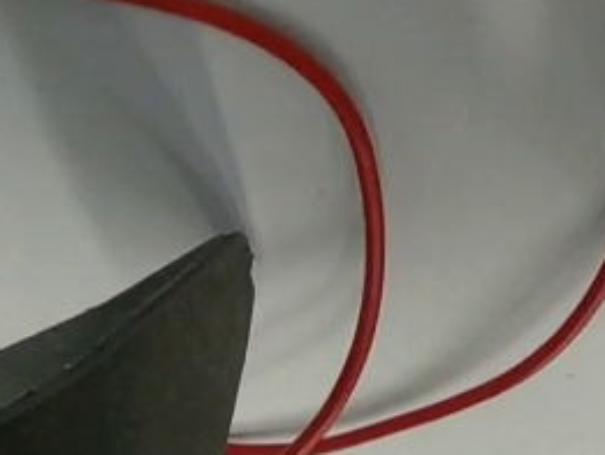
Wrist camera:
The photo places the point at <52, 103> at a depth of 14cm.
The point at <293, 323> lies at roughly 17cm from the camera.
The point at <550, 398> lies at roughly 18cm from the camera.
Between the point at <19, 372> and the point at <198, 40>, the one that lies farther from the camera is the point at <198, 40>.
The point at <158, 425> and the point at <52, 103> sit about 6cm from each other.
